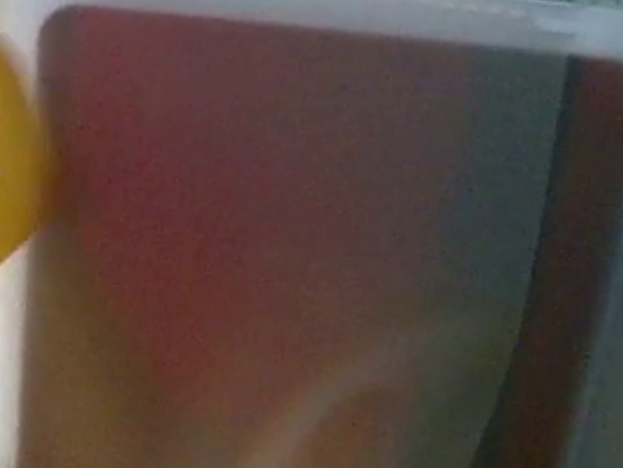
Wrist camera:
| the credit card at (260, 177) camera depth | 75 millimeters |
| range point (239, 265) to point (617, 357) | 42 millimeters |
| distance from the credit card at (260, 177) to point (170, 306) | 13 millimeters |
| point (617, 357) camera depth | 95 millimeters |
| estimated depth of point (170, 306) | 75 millimeters |
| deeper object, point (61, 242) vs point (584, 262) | Point (584, 262) |
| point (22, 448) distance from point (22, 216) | 21 millimeters |
